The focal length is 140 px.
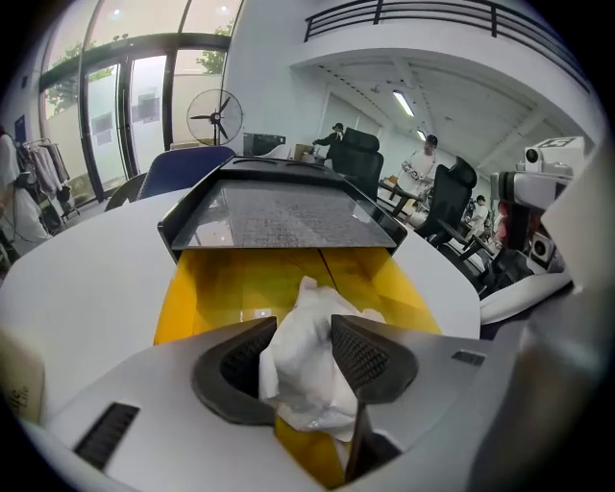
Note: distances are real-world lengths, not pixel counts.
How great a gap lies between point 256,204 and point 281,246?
68 millimetres

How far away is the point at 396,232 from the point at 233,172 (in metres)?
0.217

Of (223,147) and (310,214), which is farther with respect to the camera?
(223,147)

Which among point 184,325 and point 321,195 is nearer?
point 184,325

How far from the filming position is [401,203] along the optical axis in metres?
0.983

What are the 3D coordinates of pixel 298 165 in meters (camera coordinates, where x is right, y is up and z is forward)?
(-0.010, 0.151, 0.252)

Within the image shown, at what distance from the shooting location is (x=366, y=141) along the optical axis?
1.033 metres

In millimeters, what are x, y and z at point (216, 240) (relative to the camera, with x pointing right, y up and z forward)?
(-64, 4, 98)

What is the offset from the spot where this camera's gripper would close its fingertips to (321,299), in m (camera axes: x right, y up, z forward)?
(0.008, 0.004, 0.018)

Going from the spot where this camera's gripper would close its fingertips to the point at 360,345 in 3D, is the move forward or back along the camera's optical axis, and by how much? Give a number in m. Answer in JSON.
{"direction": "back", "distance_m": 0.037}

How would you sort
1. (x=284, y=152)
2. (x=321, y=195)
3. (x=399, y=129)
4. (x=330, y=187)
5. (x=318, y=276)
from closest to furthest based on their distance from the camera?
(x=318, y=276) < (x=321, y=195) < (x=330, y=187) < (x=284, y=152) < (x=399, y=129)

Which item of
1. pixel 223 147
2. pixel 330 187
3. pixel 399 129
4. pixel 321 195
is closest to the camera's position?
pixel 321 195

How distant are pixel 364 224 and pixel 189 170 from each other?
0.546 metres

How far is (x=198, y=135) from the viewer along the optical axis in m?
1.572

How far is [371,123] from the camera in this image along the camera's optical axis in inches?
152.93

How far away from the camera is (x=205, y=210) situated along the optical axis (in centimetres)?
12.3

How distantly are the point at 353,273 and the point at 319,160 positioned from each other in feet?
11.503

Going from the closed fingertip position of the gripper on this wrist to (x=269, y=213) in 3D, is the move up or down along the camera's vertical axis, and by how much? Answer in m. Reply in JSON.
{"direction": "up", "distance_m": 0.084}

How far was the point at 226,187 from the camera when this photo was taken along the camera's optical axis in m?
0.164

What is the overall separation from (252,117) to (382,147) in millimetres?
4164

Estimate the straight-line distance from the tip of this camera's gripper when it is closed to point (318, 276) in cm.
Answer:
5.4

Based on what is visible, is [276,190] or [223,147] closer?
[276,190]

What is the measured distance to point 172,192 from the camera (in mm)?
260

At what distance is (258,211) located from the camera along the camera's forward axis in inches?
5.32

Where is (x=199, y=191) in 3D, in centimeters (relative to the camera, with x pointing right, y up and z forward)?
(-11.0, 5.7, 12.8)

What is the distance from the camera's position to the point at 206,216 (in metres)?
0.117

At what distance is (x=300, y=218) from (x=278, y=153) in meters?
1.442
